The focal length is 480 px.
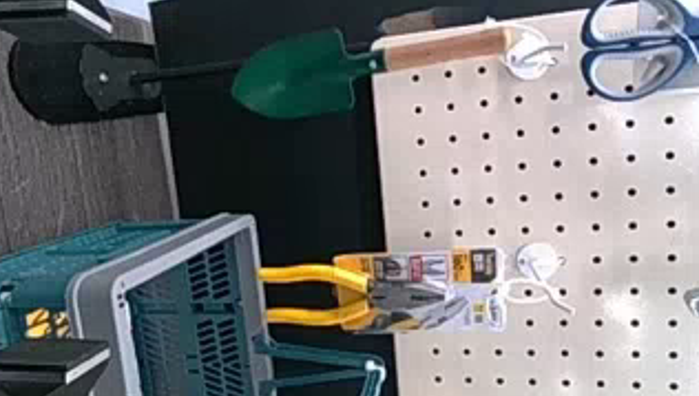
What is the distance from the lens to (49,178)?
0.396 metres

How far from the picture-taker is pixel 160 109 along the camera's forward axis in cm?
55.9

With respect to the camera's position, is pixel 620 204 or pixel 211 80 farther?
pixel 211 80

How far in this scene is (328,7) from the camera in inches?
19.33

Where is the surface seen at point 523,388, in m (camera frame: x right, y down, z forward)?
(0.163, 0.180, 0.459)

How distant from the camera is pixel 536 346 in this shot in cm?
45.0

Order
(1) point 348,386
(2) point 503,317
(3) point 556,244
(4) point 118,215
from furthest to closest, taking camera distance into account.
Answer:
(1) point 348,386
(4) point 118,215
(3) point 556,244
(2) point 503,317

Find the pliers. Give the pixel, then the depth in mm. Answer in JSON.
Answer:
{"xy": [408, 299], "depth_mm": 394}

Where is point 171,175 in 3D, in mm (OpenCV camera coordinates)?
(-217, -27, 575)

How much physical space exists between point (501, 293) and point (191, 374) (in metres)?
0.313

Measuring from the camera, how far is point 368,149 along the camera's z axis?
0.495 m

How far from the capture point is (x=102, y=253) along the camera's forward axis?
35.3 cm

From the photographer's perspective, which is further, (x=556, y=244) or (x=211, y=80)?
(x=211, y=80)

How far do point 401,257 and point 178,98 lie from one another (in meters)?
0.333

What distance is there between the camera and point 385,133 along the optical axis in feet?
1.494

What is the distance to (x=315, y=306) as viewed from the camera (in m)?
0.538

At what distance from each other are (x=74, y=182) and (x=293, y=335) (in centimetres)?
27.5

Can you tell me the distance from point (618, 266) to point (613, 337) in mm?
65
